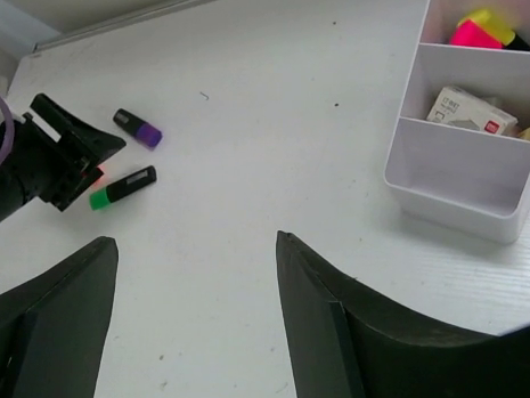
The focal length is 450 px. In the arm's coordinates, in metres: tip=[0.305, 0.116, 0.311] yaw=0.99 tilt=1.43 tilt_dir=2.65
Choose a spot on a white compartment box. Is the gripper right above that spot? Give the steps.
White compartment box: at (469, 181)
Spot straight below the gripper: (394, 361)
Gap right in the picture ≈ 0.091 m
Gap up in the picture ≈ 0.133 m
Picture right, in the arm's axes = (cos(yaw), sin(yaw)) = (cos(0.99), sin(0.99)) = (0.549, 0.836)
Picture up, in the arm's axes = (-sin(yaw), cos(yaw)) = (-0.836, 0.549)
Move = gap right × picture right + gap up × picture up = 0.091 × (0.549, 0.836) + 0.133 × (-0.836, 0.549) = (-0.061, 0.149) m
Target = tip + move = (0.305, 0.116) + (-0.061, 0.149) = (0.244, 0.265) m
Distance to move = √((-0.061)² + 0.149²) = 0.161 m
Lined up (within 0.02 m)? 0.161 ≥ 0.02, so no
